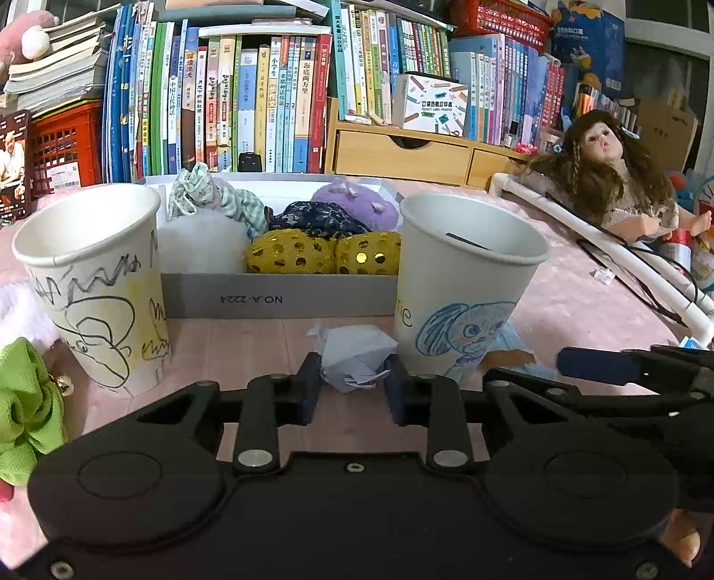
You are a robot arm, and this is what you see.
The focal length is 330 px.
distance from camera to the spot at pixel [450, 173]: 534 mm
the spot at pixel [124, 377] depth from viewpoint: 124 mm
depth at the spot at pixel [318, 273]: 190 mm
farther one between the spot at pixel [201, 184] and the spot at pixel [427, 304]: The spot at pixel [201, 184]
camera-to-spot at pixel [373, 432] distance: 143 mm
distance camera to the spot at pixel [462, 73]: 490 mm
